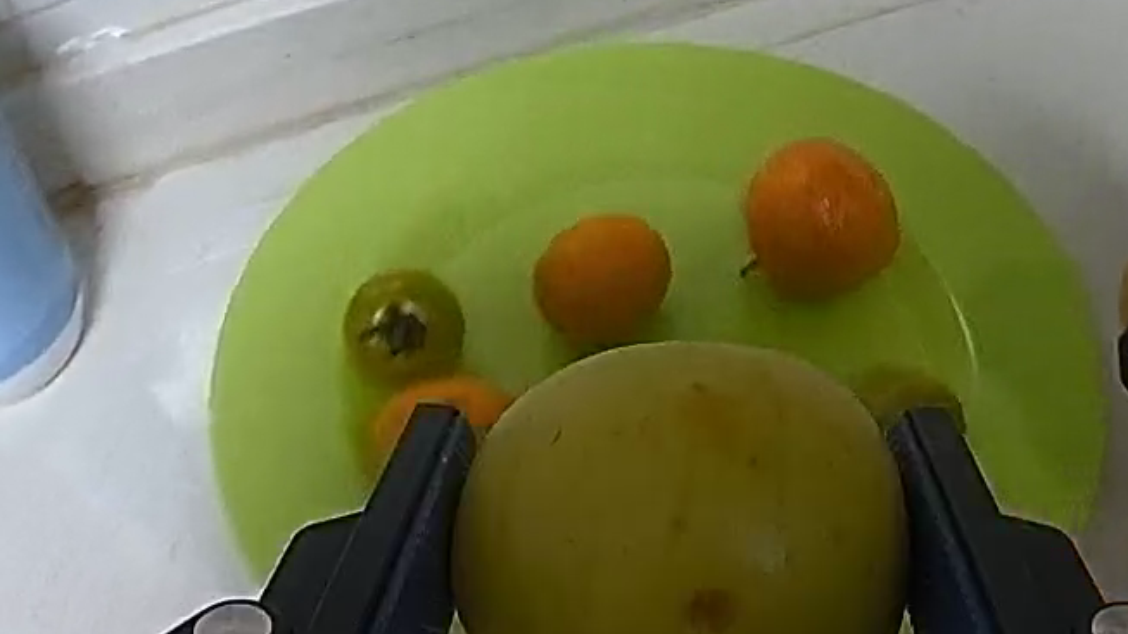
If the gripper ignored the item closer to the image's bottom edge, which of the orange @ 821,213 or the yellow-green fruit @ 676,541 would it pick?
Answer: the orange
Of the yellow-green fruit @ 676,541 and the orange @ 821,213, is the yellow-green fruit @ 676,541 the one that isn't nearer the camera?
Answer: no
